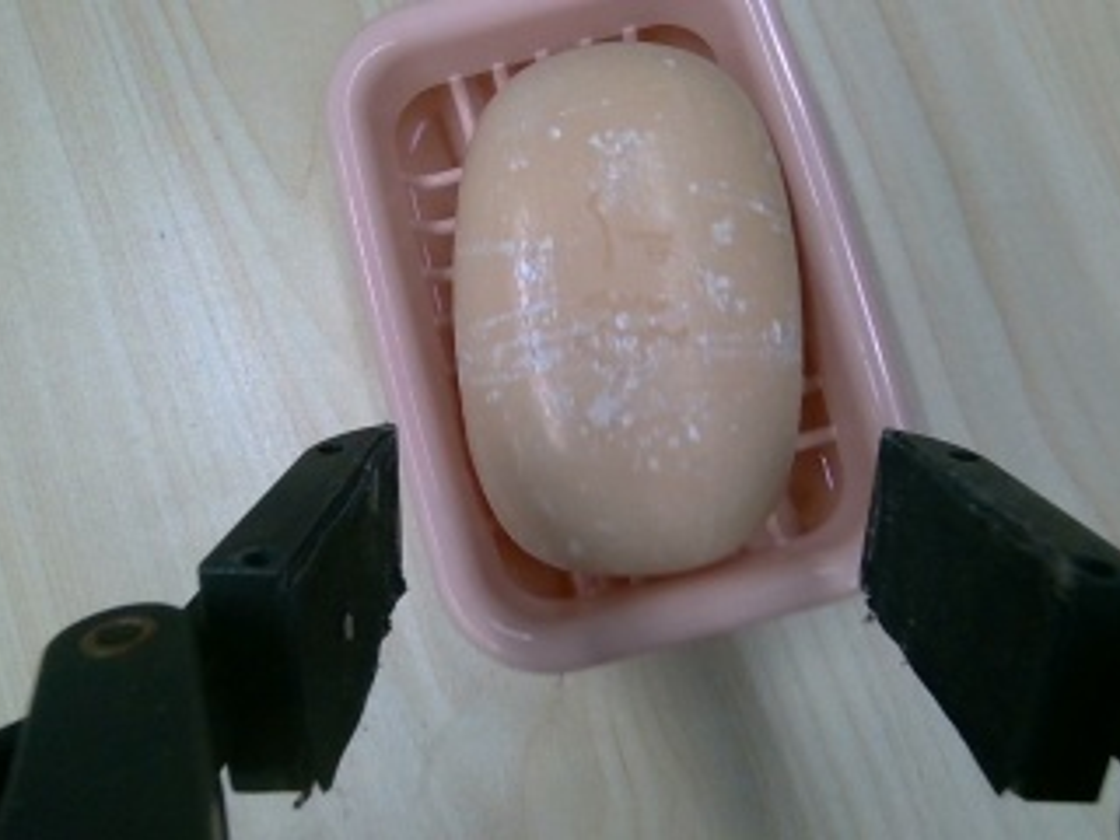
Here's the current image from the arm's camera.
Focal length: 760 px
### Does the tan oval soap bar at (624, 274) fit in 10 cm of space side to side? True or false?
True

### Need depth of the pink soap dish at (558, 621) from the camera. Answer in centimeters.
12.8 cm

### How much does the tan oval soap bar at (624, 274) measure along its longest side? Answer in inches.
3.4 in

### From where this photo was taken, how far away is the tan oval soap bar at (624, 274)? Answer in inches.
4.7 in

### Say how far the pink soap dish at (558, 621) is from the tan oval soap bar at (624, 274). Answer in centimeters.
5.8 cm

